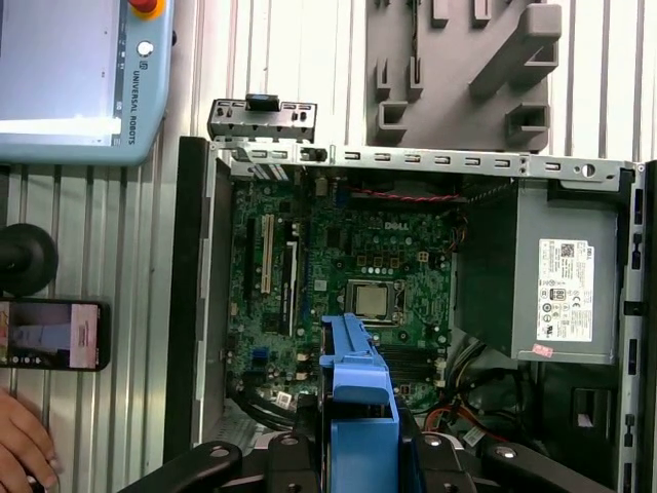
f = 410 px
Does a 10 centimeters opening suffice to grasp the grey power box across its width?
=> no
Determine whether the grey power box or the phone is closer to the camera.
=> grey power box
